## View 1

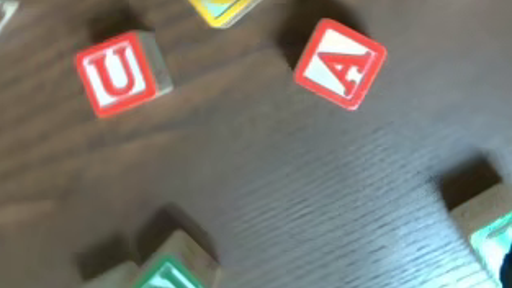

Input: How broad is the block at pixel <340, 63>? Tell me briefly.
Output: About 31mm, judging by the image.
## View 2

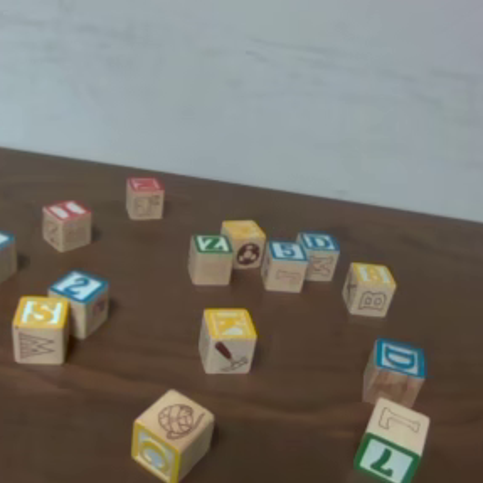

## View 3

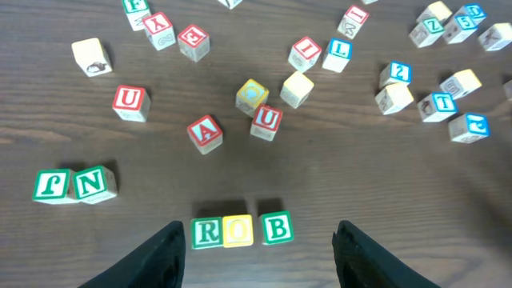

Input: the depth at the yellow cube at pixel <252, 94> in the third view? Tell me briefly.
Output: 314mm or so.
